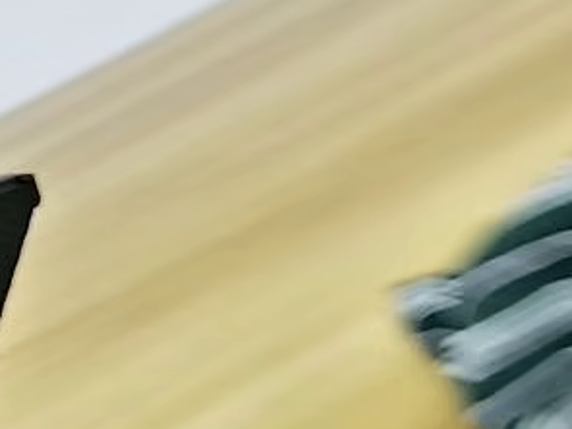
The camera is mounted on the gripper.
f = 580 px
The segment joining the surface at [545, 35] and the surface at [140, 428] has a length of 34 centimeters.
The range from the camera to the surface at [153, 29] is 59 centimeters.
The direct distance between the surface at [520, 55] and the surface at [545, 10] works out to 5 centimeters.
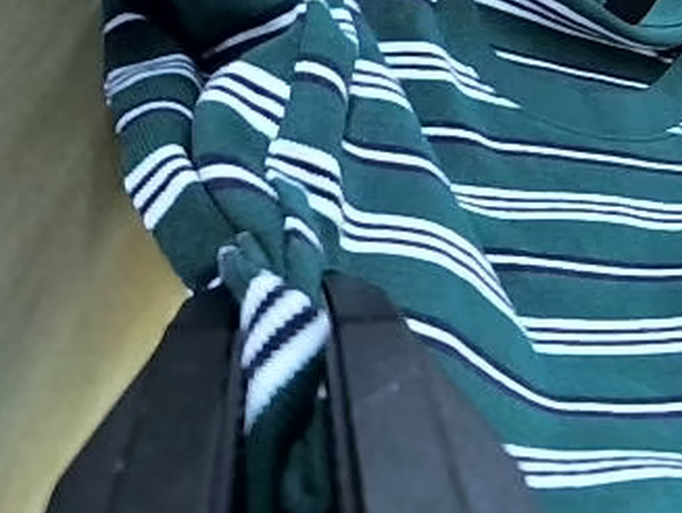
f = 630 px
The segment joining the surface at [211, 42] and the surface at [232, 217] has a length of 5 centimeters.
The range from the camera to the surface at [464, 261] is 13 centimeters.
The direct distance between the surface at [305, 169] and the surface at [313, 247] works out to 2 centimeters.
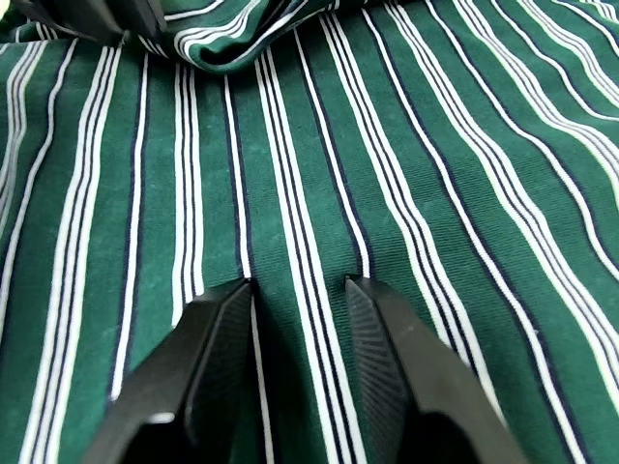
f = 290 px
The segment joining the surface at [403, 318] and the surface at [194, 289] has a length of 7 centimeters.
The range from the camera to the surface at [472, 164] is 12 centimeters.
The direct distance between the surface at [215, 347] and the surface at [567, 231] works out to 12 centimeters.
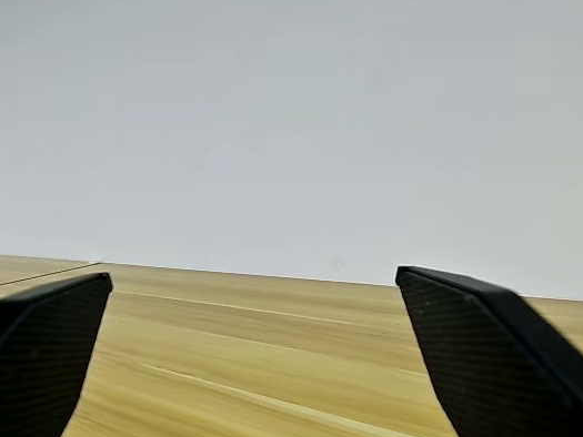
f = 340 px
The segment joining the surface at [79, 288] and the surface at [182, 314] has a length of 42 centimeters.
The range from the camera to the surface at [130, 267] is 72 centimeters.
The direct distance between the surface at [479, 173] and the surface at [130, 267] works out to 68 centimeters.
